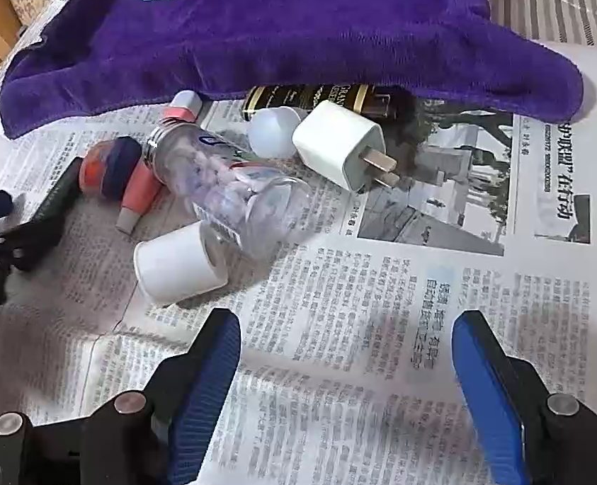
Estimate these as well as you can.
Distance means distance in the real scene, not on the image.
1. Calculate the distance from the spot at (303, 362) to the spot at (510, 412). Round it. Answer in a sentence.
The real-world distance between the spot at (303, 362) and the spot at (510, 412) is approximately 10 cm.
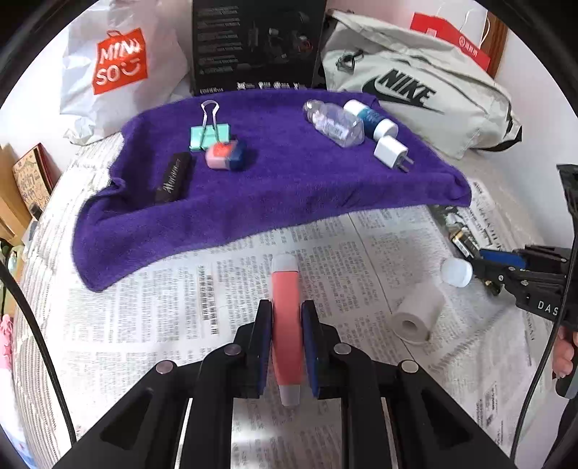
2. Calculate the distance from the spot at (274, 272) to the spot at (338, 262). Round it. Answer in a sentence.
The real-world distance between the spot at (274, 272) and the spot at (338, 262) is approximately 5 cm.
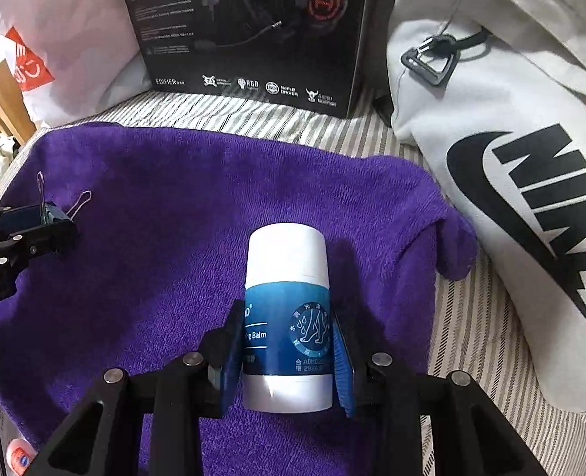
3. Calculate the distance from the spot at (354, 281) to the spot at (505, 324). Round it. Answer in a sentence.
The real-world distance between the spot at (354, 281) and the spot at (505, 324) is approximately 11 cm.
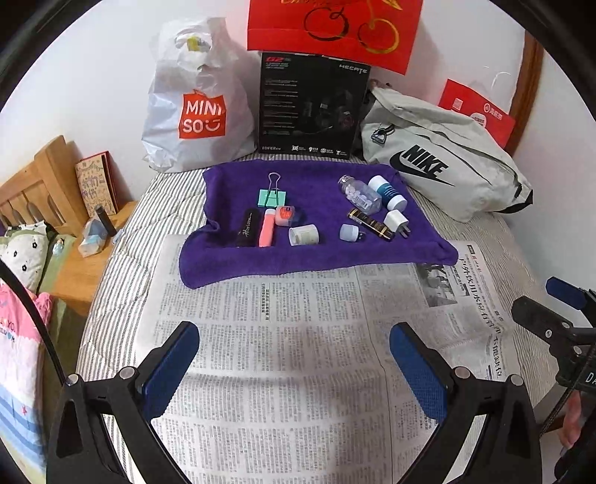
4. Calculate the distance from the spot at (371, 353) to the spot at (247, 263). Round it. Answer in a sentence.
The real-world distance between the spot at (371, 353) and the spot at (247, 263) is approximately 18 cm.
